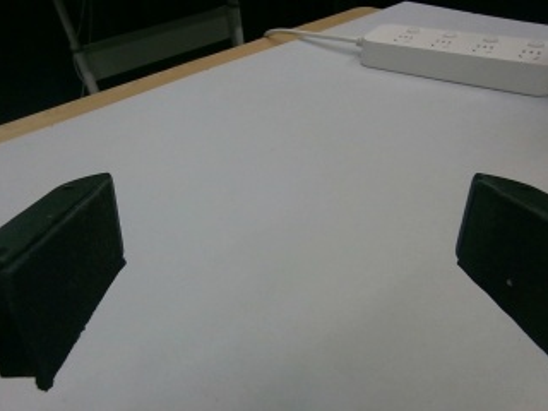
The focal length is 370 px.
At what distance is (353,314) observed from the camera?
0.670 ft

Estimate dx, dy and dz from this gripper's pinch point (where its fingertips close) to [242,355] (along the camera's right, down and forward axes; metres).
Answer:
(-0.023, 0.075, 0.079)

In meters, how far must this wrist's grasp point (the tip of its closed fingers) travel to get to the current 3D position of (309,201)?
0.167

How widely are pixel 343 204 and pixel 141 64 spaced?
5.285 feet

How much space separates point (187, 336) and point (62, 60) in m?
1.784

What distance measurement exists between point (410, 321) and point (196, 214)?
16.0cm

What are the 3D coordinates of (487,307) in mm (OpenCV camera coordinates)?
(115, 55, 202)

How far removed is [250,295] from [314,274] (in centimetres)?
4.0

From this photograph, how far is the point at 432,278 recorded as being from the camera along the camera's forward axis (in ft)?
0.718

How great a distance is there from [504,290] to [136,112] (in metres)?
0.406

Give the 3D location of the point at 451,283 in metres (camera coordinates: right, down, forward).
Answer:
(0.102, 0.045, 0.215)

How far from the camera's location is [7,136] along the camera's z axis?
399 mm

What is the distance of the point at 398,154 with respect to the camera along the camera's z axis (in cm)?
31.4

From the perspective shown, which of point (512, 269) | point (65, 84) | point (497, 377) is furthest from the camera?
point (65, 84)

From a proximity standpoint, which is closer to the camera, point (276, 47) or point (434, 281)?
point (434, 281)

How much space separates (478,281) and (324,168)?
21.8 centimetres

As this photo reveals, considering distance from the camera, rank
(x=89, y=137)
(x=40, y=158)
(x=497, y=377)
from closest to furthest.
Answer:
(x=497, y=377)
(x=40, y=158)
(x=89, y=137)

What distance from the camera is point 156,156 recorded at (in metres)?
0.338

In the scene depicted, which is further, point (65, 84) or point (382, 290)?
point (65, 84)

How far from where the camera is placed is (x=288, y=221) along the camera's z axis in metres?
0.262

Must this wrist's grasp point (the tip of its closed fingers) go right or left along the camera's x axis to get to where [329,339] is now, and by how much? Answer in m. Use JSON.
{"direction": "right", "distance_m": 0.022}

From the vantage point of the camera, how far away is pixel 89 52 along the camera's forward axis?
1513 mm

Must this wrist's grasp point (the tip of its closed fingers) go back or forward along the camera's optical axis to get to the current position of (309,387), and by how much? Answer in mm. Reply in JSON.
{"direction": "forward", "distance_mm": 65}

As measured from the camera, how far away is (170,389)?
180mm

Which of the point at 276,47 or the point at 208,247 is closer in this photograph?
the point at 208,247

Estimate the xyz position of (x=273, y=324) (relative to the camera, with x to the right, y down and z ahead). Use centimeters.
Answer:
(-0.1, 6.5, 20.3)

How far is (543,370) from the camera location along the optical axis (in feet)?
0.576
